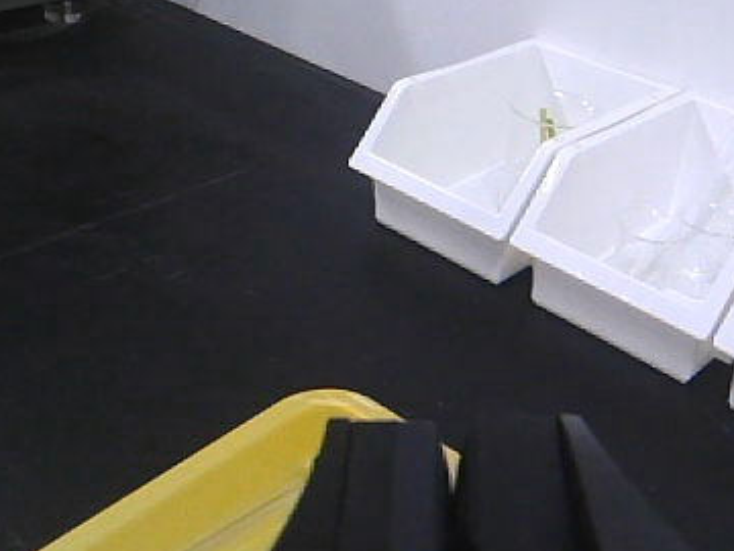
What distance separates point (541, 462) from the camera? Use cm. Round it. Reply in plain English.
The depth at point (541, 462) is 11 centimetres.
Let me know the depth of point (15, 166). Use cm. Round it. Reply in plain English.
Along the camera's viewing axis, point (15, 166) is 87 centimetres out.
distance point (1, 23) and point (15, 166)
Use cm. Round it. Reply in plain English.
distance from point (1, 23) to point (15, 166) is roughly 35 centimetres
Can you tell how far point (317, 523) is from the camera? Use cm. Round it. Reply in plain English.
The camera is separated from point (317, 523) by 10 centimetres.
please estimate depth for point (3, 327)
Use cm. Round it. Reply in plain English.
The depth at point (3, 327) is 68 centimetres.
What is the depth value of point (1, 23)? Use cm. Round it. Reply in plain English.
The depth at point (1, 23) is 115 centimetres.
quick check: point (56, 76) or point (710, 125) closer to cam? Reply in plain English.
Looking at point (56, 76) and point (710, 125), what sits nearer the lens is point (710, 125).
